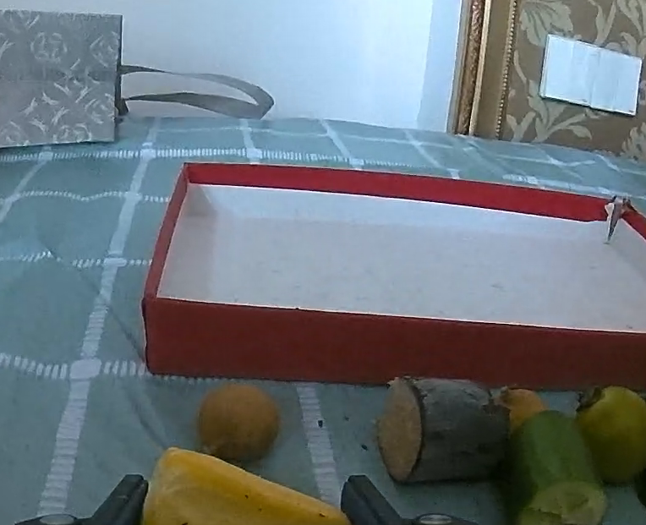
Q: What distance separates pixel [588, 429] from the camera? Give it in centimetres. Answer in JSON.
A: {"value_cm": 21.3}
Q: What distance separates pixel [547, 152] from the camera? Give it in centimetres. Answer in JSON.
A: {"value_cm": 74.5}
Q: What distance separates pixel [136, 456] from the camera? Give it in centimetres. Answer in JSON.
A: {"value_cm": 20.2}
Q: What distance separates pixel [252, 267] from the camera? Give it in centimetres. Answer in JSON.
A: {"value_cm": 34.1}
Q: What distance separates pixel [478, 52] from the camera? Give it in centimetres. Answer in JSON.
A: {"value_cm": 78.1}
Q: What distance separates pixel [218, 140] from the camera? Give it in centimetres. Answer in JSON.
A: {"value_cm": 58.0}
